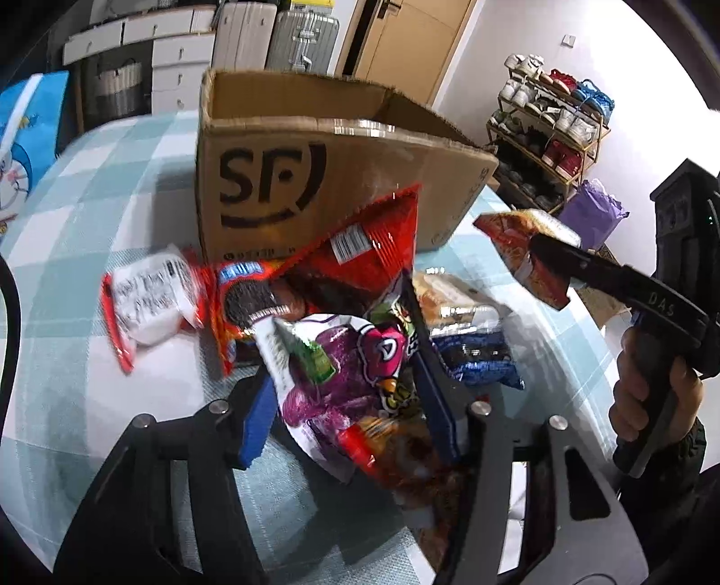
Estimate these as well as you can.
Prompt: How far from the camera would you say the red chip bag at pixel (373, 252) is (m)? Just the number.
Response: 0.176

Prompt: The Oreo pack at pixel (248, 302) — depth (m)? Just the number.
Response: 0.182

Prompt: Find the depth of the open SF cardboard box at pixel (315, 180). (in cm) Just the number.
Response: 19.1

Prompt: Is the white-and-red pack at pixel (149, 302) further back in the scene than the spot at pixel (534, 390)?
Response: No

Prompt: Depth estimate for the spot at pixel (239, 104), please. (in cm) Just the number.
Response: 27.7

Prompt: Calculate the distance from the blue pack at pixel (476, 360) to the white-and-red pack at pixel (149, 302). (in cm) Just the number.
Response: 25.4

